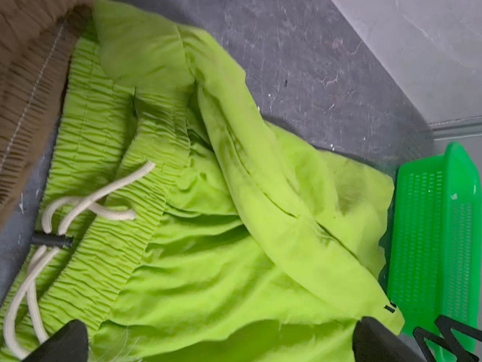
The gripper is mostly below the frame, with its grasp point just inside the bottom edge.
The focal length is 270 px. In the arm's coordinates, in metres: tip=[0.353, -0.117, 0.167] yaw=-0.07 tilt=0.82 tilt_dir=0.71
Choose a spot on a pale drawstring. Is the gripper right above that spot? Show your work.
Pale drawstring: at (85, 207)
Spot straight below the gripper: (104, 267)
Error right in the picture: about -0.016 m
Error up in the picture: about 0.042 m
Picture right, in the arm's axes = (cos(yaw), sin(yaw)) = (cos(-0.07), sin(-0.07)) = (0.998, -0.070)
Picture up, in the arm's axes = (-sin(yaw), cos(yaw)) = (0.070, 0.998)
Move = error right * picture right + error up * picture up = -0.016 * (0.998, -0.070) + 0.042 * (0.070, 0.998) = (-0.013, 0.043) m
Target = tip + move = (0.353, -0.117) + (-0.013, 0.043) = (0.340, -0.074) m
Distance to move = sqrt((-0.013)^2 + 0.043^2) = 0.045 m
Lined up (within 0.02 m)? 0.045 >= 0.02, so no
